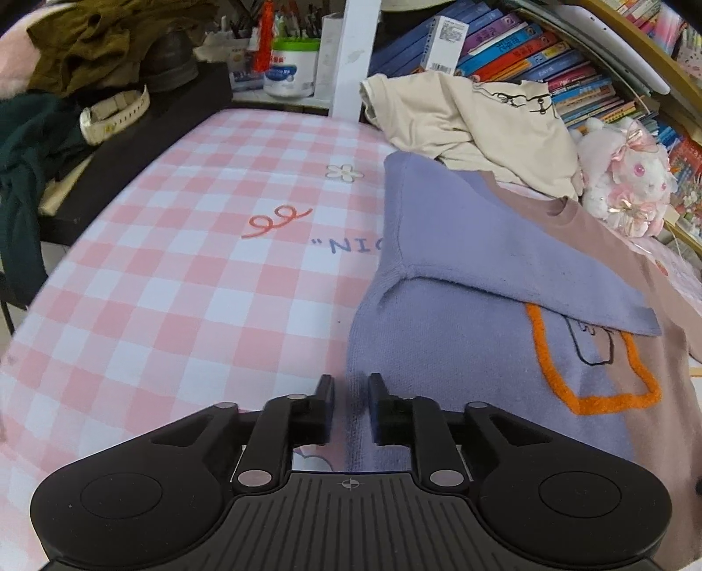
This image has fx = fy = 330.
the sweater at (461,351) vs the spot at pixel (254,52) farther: The spot at pixel (254,52).
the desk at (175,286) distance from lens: 19.8 cm.
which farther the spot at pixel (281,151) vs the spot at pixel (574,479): The spot at pixel (281,151).
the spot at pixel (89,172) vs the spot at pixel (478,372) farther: The spot at pixel (89,172).
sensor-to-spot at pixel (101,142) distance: 25.7 cm.
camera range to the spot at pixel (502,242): 26.0 cm.
